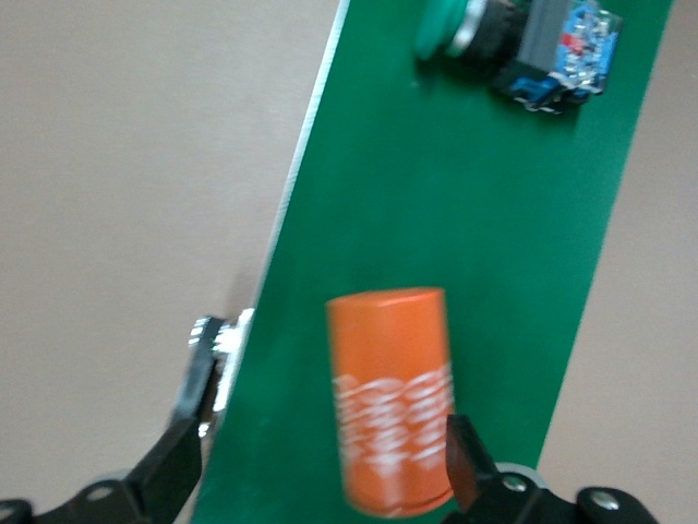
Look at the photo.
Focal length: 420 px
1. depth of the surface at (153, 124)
The surface at (153, 124) sits about 249 mm away.
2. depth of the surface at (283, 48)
The surface at (283, 48) sits about 255 mm away.
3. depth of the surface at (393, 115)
The surface at (393, 115) sits about 191 mm away.
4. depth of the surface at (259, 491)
The surface at (259, 491) sits about 189 mm away.
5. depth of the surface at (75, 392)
The surface at (75, 392) sits about 248 mm away.
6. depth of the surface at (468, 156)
The surface at (468, 156) sits about 193 mm away.
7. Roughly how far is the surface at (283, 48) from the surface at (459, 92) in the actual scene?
I'd say 123 mm.
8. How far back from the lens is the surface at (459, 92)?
The depth is 193 mm.
